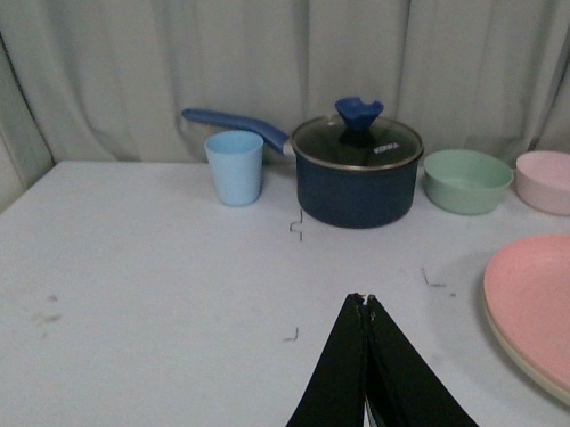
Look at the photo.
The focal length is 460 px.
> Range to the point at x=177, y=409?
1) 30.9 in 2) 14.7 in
2)
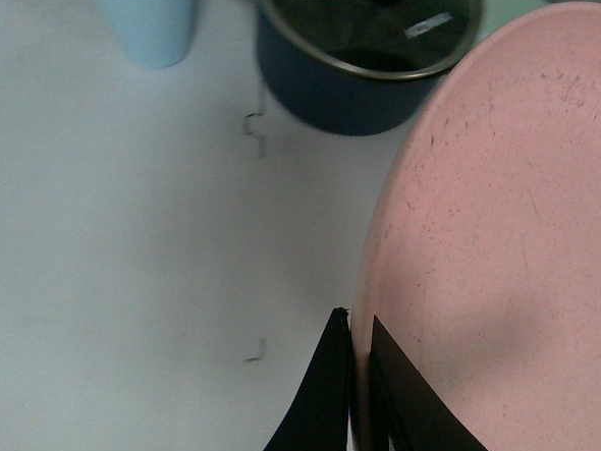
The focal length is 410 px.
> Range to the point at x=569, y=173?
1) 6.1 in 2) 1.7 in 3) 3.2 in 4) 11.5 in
1)
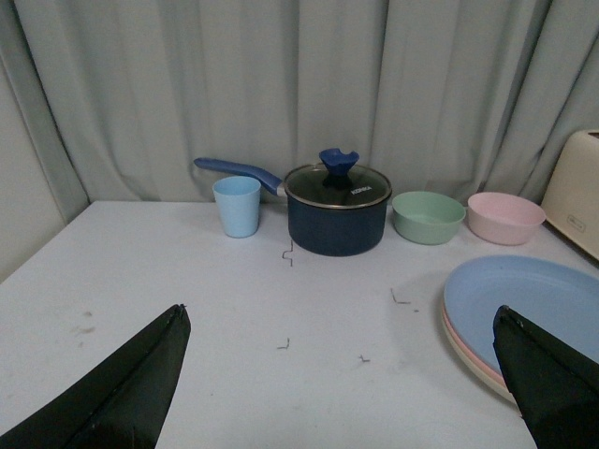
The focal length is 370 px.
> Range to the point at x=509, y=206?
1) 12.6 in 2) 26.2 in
2)
